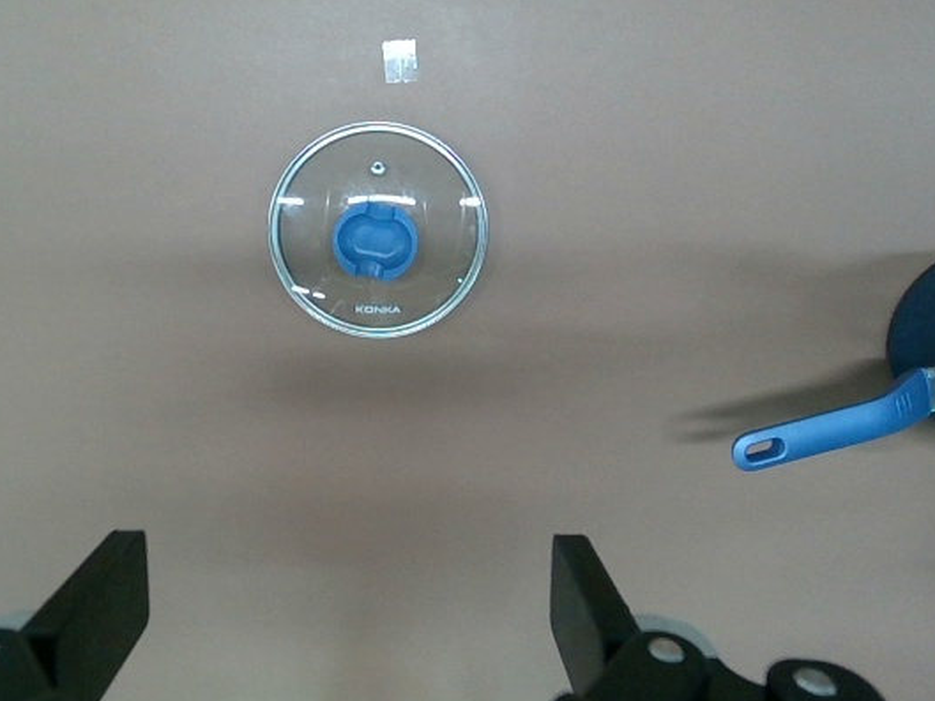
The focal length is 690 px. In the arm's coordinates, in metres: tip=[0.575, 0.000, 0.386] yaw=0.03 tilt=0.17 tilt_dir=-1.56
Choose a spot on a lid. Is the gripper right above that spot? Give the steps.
Lid: at (377, 228)
Where the gripper would land: (381, 257)
Gap right in the picture ≈ -0.002 m
Gap up in the picture ≈ 0.020 m
Picture right, in the arm's axes = (cos(yaw), sin(yaw)) = (cos(0.03), sin(0.03)) = (1.000, 0.030)
Picture up, in the arm's axes = (-sin(yaw), cos(yaw)) = (-0.030, 1.000)
Move = gap right × picture right + gap up × picture up = -0.002 × (1.000, 0.030) + 0.020 × (-0.030, 1.000) = (-0.003, 0.020) m
Goal = tip + move = (0.575, 0.000) + (-0.003, 0.020) = (0.572, 0.020) m
Distance to move = √((-0.003)² + 0.020²) = 0.02022 m
Lined up (within 0.02 m)? 0.02022 ≥ 0.02, so no
